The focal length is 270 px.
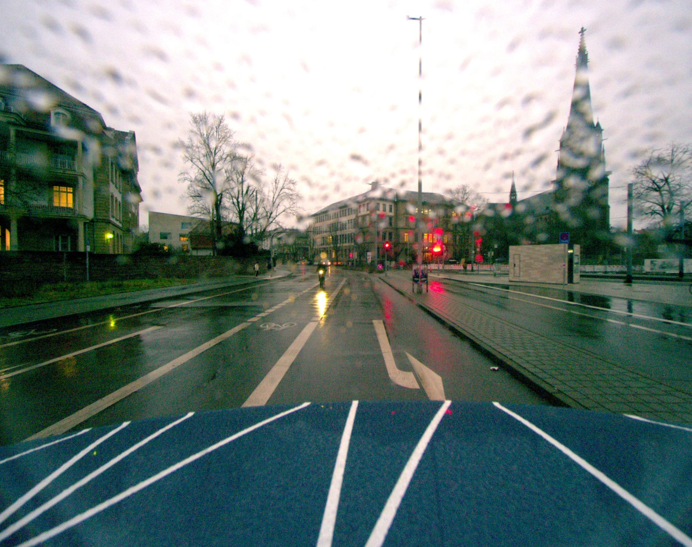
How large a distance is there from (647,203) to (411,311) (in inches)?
2312

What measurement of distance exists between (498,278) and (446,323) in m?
21.6

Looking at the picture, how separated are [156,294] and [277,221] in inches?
1045

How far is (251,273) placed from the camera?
35.9 metres

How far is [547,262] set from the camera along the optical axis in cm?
1861

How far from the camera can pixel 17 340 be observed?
277 inches

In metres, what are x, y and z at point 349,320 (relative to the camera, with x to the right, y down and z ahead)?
(0.14, 1.35, 8.02)

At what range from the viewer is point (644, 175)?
4386cm

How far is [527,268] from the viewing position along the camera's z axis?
19715mm

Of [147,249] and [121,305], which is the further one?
[147,249]

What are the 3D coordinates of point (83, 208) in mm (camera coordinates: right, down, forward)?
(-26948, -6753, 29165)

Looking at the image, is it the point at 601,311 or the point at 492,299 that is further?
the point at 492,299

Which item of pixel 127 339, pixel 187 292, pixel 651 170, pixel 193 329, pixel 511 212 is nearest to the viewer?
pixel 127 339

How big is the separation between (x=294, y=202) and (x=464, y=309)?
1226 inches

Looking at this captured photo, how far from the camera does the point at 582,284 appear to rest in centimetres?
1868

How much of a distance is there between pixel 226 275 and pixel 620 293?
3321cm

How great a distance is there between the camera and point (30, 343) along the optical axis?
6.66 m

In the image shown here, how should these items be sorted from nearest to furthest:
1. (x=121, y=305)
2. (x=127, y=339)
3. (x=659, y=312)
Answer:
(x=127, y=339) < (x=659, y=312) < (x=121, y=305)

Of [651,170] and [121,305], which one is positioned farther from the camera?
[651,170]

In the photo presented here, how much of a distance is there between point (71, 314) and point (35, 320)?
94 centimetres

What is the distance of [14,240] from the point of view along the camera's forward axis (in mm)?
28875

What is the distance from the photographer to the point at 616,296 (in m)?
12.4

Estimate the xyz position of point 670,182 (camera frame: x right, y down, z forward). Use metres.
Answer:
(54.62, -15.19, 43.30)
